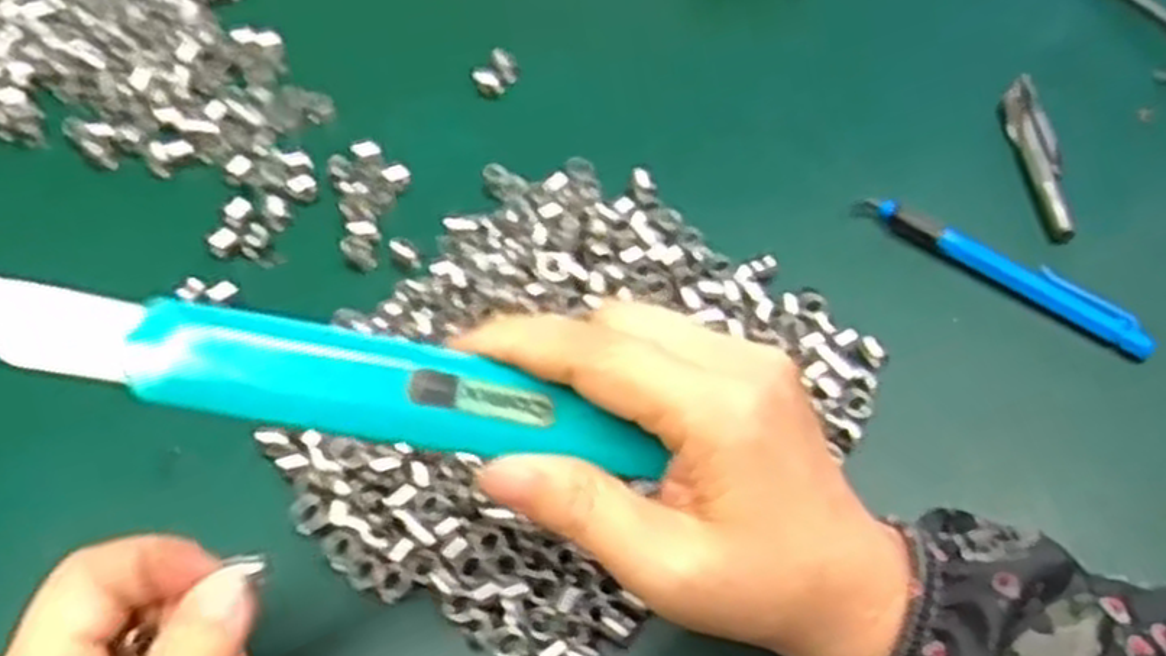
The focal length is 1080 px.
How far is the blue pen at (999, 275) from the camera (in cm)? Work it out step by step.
Edge pixels: (869, 199), (1155, 351)
Real size parallel to the image plane ≈ 12.6 cm
Apparent size = √((1155 − 869)² + (351 − 199)²) = 324 px
Distance = focal length × real size ÷ apparent size = 1080 × 12.6 ÷ 324 = 42.0 cm
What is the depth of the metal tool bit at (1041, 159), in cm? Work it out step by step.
Edge pixels: (1010, 84), (1075, 235)
Real size parallel to the image plane ≈ 7.0 cm
Apparent size = √((1075 − 1010)² + (235 − 84)²) = 164 px
Distance = focal length × real size ÷ apparent size = 1080 × 7.0 ÷ 164 = 46.1 cm
